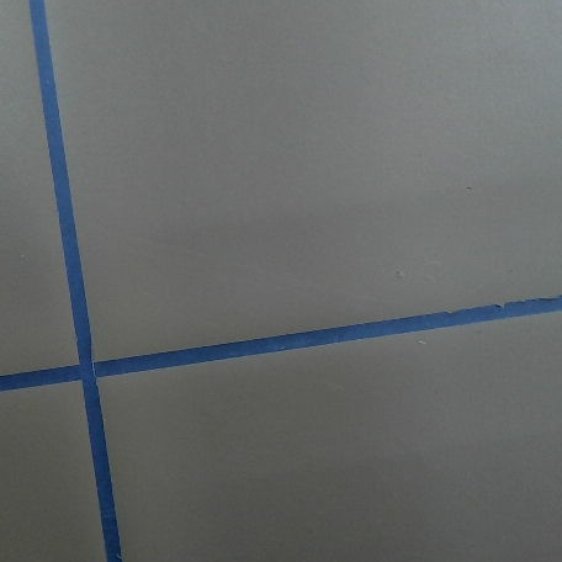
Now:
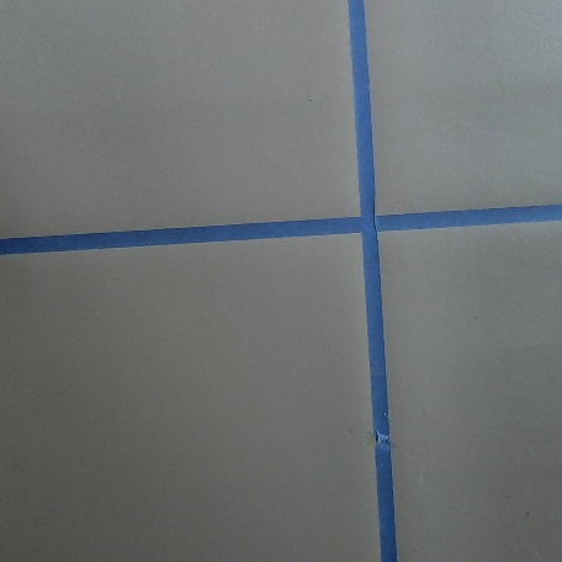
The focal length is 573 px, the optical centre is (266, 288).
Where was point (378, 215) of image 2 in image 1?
[96, 361]
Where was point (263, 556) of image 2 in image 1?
out of view
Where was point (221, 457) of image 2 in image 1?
out of view
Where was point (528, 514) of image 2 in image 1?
out of view
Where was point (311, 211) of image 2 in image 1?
[31, 363]
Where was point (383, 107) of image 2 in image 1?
[93, 258]
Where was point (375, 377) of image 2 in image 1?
[105, 520]
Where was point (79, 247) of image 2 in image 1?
out of view
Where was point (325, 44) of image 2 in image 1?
[33, 204]
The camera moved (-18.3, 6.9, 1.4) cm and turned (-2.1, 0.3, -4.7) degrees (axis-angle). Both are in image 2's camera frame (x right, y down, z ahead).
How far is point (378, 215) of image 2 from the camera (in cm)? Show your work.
Match in image 1: (96, 361)
Lens distortion: small
With the camera's turn undone = (96, 361) rotated by (2.1, -0.3, 4.7) degrees = (89, 326)
Shift in x = 89 − 378 = -289 px
Pixels from centre = 89 − 266 = -177 px
Depth = (focal length × move right − pixels from centre × move ahead) ÷ shift = (573 × (-18.3) − (-177) × 1.4) ÷ (-289) = (-10485.9 − (-247.8)) ÷ (-289) = -10238.1 ÷ (-289) = 35.4 cm
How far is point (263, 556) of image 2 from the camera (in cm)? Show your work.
Match in image 1: out of view, so can't triangulate
Depth ≈ 35.6 cm
